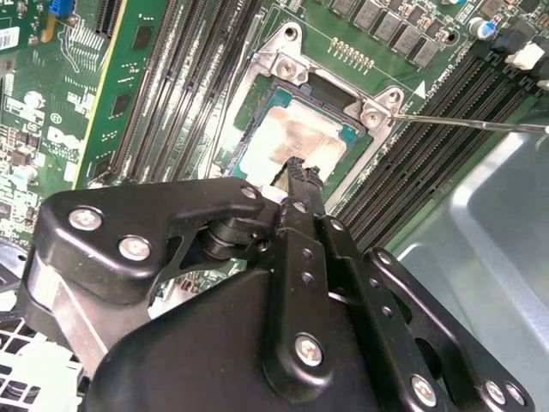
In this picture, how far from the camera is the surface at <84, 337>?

around 6.1 centimeters

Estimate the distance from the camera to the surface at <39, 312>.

around 7.1 centimeters

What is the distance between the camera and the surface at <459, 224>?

around 17.8 centimeters

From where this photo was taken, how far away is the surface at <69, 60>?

around 15.0 centimeters

